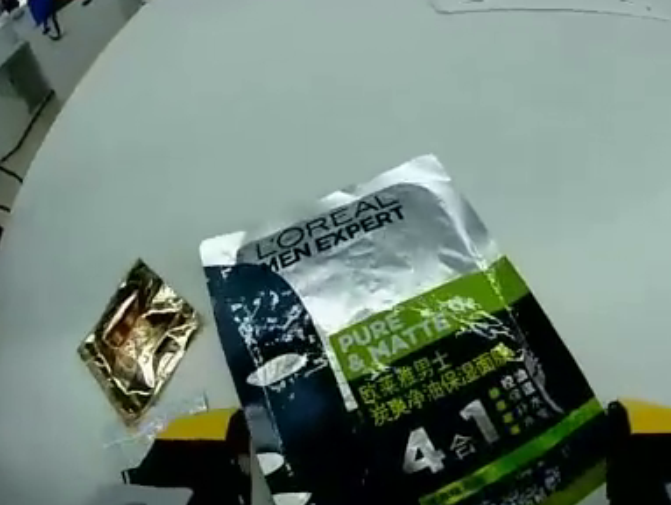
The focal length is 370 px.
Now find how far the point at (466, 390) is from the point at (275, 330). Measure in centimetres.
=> 7.4 cm
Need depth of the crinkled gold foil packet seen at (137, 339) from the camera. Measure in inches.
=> 6.2 in
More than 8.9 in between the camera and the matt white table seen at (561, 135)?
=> no
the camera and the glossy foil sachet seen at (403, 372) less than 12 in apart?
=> yes
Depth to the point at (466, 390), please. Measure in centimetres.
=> 11.4 cm
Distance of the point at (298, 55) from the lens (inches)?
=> 10.1 in
